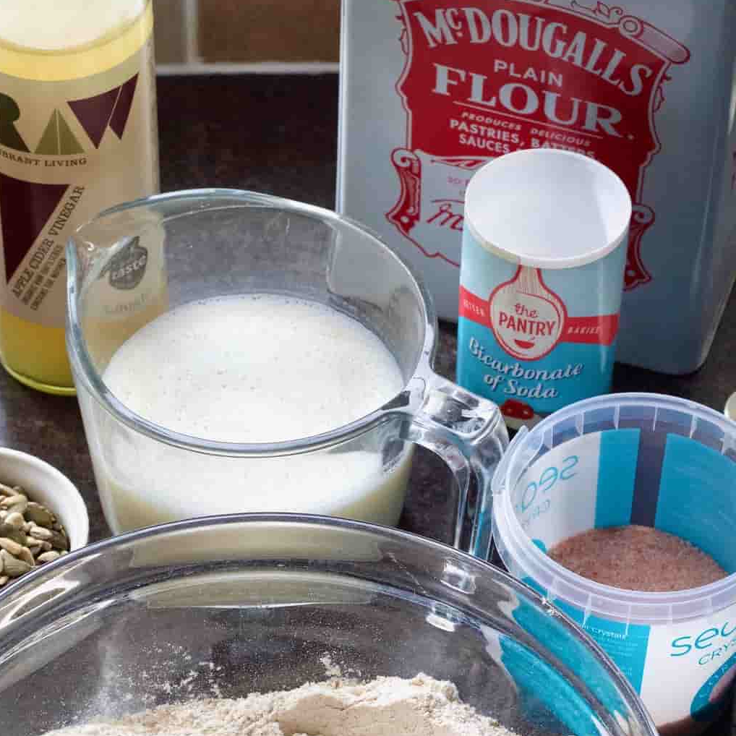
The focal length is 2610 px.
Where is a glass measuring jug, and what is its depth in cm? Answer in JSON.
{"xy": [286, 268], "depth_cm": 104.5}
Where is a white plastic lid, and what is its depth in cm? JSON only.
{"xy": [548, 208], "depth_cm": 102.0}
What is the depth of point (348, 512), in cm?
97.5
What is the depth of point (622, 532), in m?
0.995
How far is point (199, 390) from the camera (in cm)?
99.4
